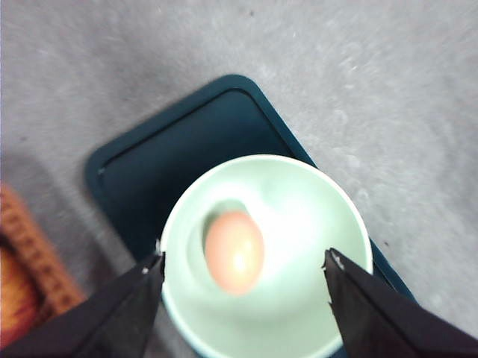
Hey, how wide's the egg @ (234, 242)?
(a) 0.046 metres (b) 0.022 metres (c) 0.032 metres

a

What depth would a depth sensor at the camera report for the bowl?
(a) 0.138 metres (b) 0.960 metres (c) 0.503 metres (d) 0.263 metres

d

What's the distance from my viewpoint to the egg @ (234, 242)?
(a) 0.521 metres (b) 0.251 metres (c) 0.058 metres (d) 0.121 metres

b

